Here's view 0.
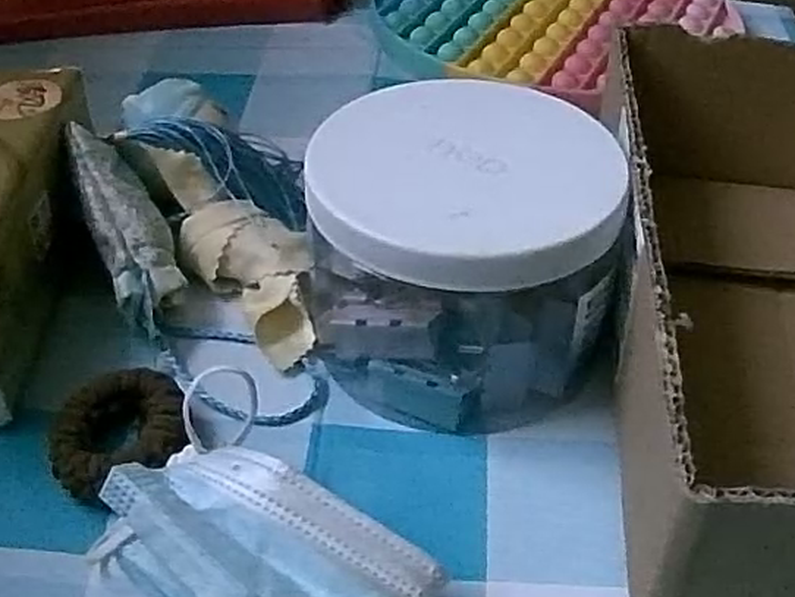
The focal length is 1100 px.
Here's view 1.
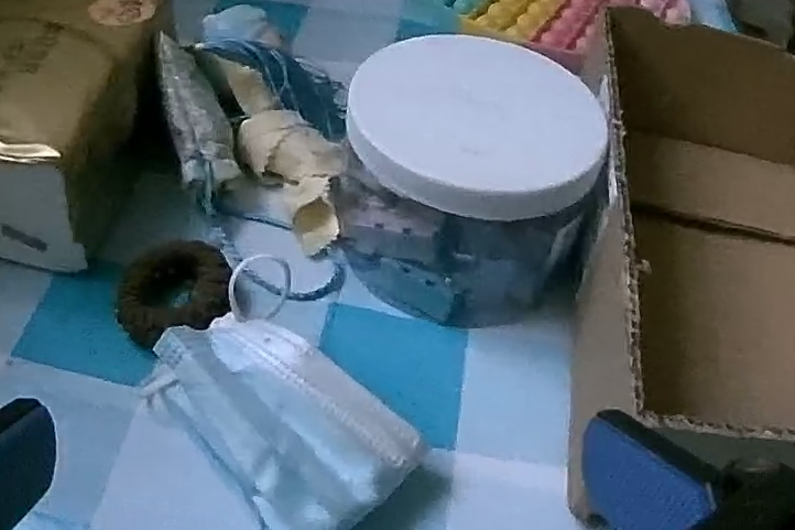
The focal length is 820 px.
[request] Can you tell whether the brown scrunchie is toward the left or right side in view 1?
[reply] left
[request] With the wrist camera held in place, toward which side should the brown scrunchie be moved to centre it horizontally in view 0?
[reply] right
